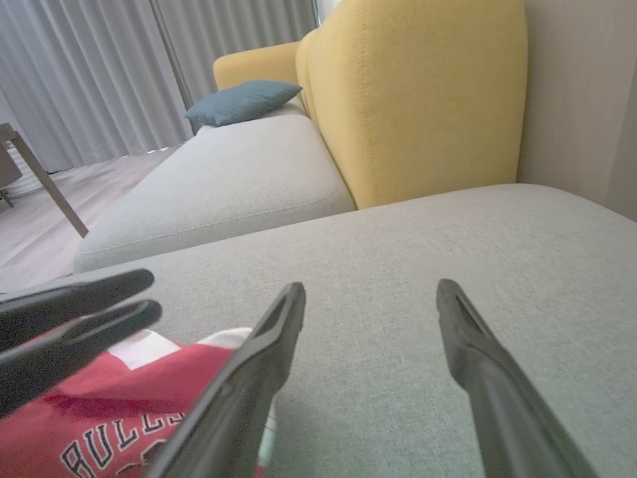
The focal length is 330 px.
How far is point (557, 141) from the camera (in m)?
0.53
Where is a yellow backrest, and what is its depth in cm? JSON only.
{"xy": [411, 65], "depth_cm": 48.5}
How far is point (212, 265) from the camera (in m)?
0.38
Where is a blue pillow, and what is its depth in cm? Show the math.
Position in the image: (240, 103)
Endpoints: (194, 119), (295, 84)
Span in the image = sqrt((295 - 194)^2 + (119 - 84)^2) = 107 px
Actual span ≈ 53.8 cm
Depth = focal length * actual span / span in the image = 330 * 53.8 / 107 = 165.9 cm
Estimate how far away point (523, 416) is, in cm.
6.3
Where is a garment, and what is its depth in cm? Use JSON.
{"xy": [92, 430], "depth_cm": 16.3}
